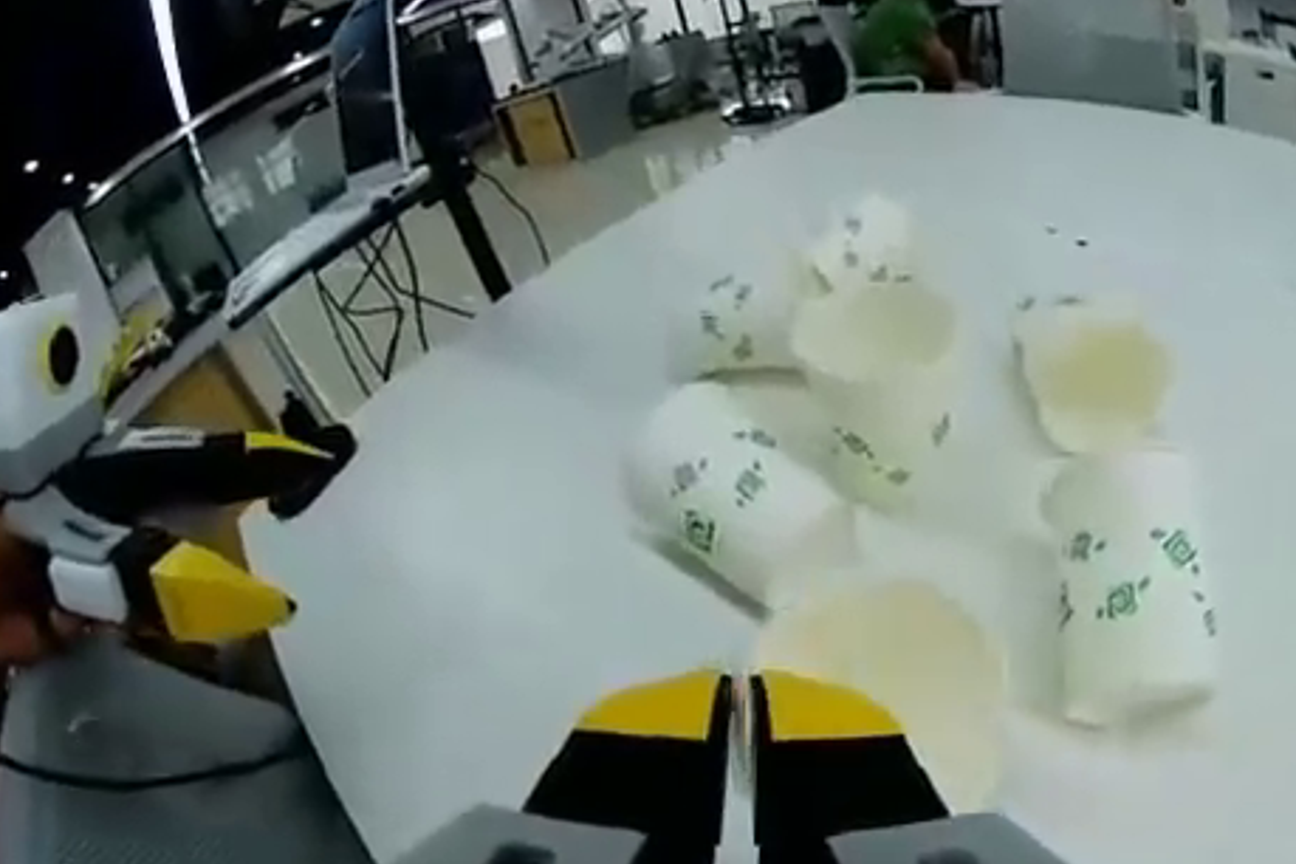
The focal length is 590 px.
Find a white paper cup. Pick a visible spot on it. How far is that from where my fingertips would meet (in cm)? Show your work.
Where the fingertips would meet: pixel (785, 620), depth ≈ 12.8 cm
White paper cup: pixel (879, 340), depth ≈ 24.6 cm
Ahead = object depth - fingertip depth = 24.6 - 12.8 = 11.8 cm
Right of the fingertips ≈ 5.0 cm
Down from the fingertips ≈ -7.2 cm
Total distance = sqrt(ahead^2 + right^2 + down^2) = sqrt(11.8^2 + 5.0^2 + (-7.2)^2) = 14.7 cm
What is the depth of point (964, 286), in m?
0.410
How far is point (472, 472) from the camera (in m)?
0.360
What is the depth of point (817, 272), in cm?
37.2
